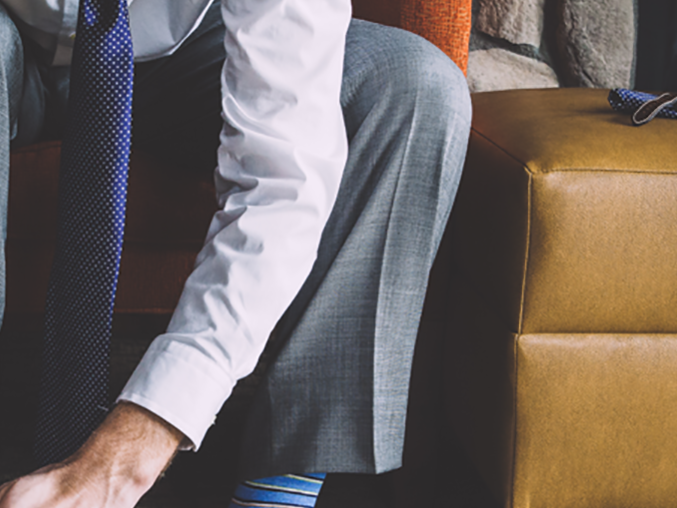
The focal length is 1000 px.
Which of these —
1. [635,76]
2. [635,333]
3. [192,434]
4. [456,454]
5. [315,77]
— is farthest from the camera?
[635,76]

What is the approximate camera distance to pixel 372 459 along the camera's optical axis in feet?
2.70

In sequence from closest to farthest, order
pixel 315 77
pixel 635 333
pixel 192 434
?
pixel 192 434 < pixel 315 77 < pixel 635 333

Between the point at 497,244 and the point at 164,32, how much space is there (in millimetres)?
351

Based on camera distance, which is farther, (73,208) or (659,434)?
(659,434)

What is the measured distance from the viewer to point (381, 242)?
2.76 feet

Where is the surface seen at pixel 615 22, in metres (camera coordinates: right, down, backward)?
(0.48, -0.40, -1.88)

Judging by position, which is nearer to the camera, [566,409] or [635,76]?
[566,409]

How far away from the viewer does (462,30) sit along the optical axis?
111 centimetres

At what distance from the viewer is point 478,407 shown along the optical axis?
0.98 metres

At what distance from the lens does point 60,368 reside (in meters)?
0.77

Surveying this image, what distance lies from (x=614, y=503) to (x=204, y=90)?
0.52m

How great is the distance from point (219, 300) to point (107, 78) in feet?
0.64

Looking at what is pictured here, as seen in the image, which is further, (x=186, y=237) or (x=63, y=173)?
(x=186, y=237)

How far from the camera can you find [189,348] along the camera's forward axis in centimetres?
67

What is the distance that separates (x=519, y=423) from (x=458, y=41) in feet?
1.41

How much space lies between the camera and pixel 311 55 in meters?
0.77

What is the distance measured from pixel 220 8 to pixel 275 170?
0.24 metres

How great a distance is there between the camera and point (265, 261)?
0.71 m

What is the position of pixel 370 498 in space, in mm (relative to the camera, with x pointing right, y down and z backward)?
(37, 287, -1169)

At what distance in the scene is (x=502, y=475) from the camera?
915 mm

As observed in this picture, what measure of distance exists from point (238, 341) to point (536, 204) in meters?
0.32

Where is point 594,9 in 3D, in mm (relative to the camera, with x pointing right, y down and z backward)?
(441, -425, -1876)
